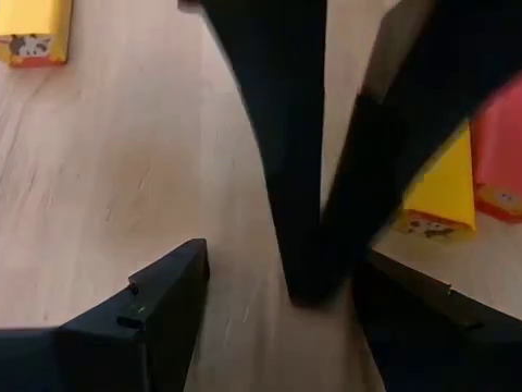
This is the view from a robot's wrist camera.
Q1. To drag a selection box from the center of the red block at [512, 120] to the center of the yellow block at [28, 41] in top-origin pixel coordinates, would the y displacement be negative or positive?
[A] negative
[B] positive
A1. [A] negative

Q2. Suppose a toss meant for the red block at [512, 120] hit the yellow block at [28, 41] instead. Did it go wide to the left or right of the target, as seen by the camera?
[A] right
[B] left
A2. [B] left

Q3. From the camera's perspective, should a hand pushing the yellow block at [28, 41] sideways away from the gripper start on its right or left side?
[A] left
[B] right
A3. [B] right

